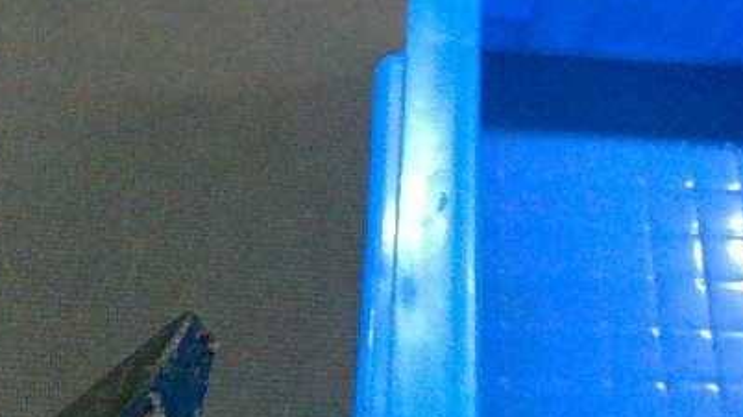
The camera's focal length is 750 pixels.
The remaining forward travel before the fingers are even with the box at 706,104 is 24.1 centimeters.
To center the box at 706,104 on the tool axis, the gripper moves 10.6 centimeters right and 7.8 centimeters down.
